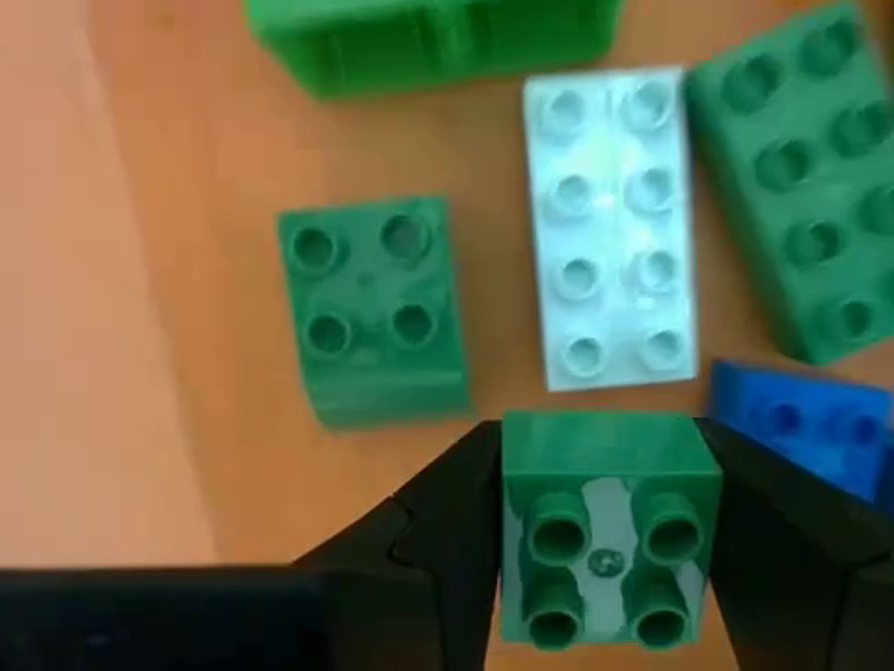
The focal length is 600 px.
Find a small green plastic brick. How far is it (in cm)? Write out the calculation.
Position in the image: (796, 112)
Endpoints: (763, 38), (883, 337)
Apparent size = sqrt((883 - 763)^2 + (337 - 38)^2) = 322 px
True size ≈ 6.1 cm
Distance from the camera = focal length * true size / apparent size = 600 * 6.1 / 322 = 11.4 cm
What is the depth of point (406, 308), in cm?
11.6
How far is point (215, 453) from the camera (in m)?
0.138
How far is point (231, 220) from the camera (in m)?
0.132
